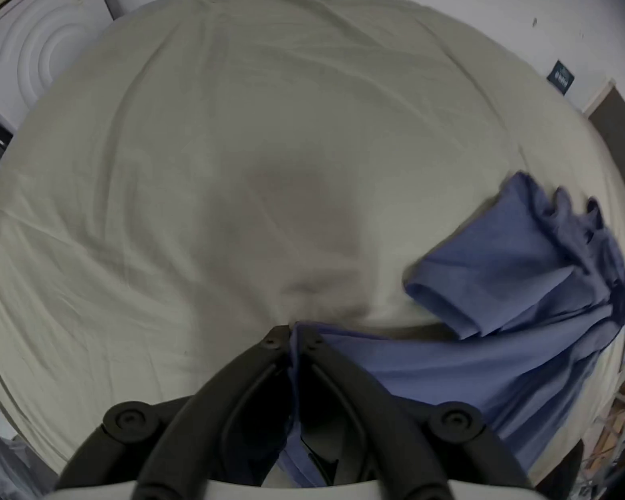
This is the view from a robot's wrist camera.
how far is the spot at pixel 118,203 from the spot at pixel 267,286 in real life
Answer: Looks like 5.1 inches.
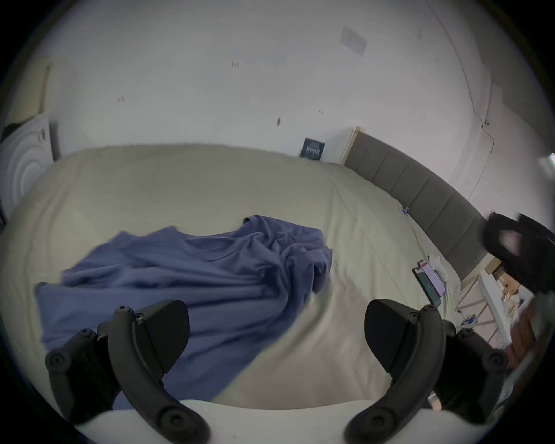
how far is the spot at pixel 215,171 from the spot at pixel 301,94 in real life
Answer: Looks like 29.9 inches.
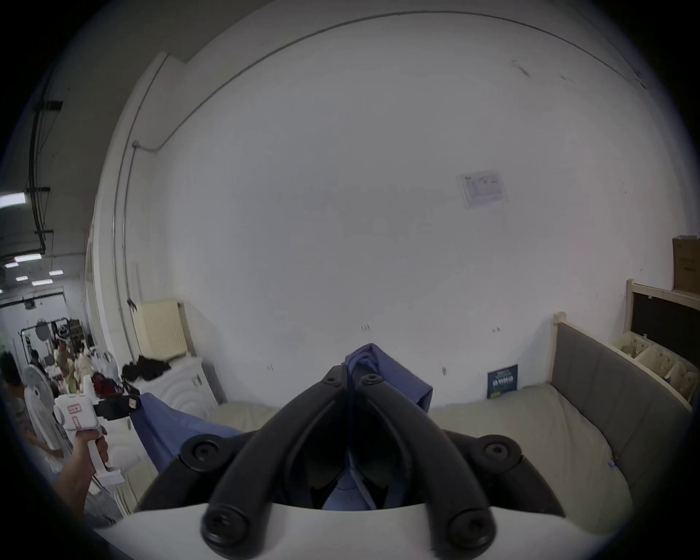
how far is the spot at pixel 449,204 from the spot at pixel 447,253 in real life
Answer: Looks like 8.6 inches.
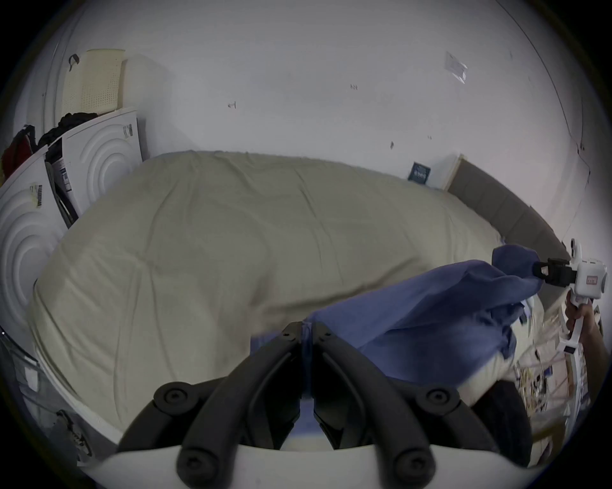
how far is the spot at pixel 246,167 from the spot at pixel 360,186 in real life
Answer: Looks like 18.7 inches.
